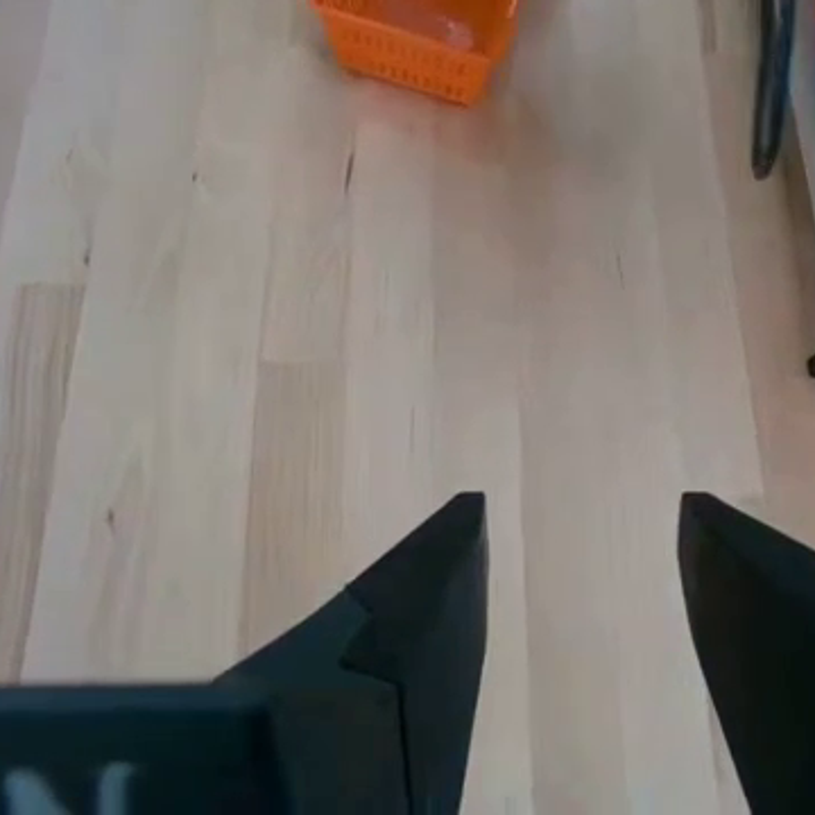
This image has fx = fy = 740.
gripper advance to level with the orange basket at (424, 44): 38.1cm
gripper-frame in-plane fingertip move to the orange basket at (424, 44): Left 6.5cm; up 10.3cm
